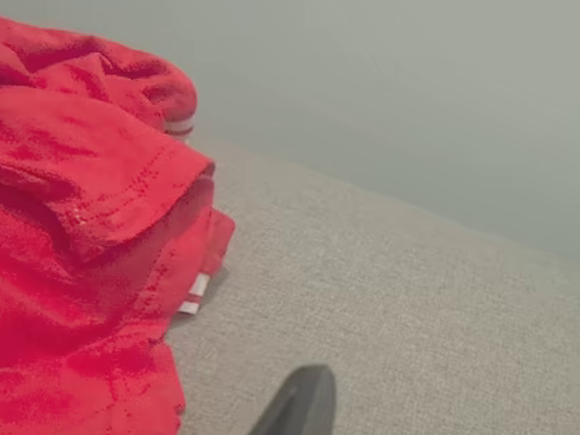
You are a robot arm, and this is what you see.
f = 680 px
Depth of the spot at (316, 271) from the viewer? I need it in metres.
It's 0.35 metres away.

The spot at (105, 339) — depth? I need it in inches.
The camera is 11 inches from the spot at (105, 339).

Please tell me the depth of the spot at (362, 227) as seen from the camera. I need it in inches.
It's 16 inches away.

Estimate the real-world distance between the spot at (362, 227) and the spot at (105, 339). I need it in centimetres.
About 18 centimetres, straight-line.

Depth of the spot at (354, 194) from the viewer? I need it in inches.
It's 18 inches away.

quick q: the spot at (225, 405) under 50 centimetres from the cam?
yes

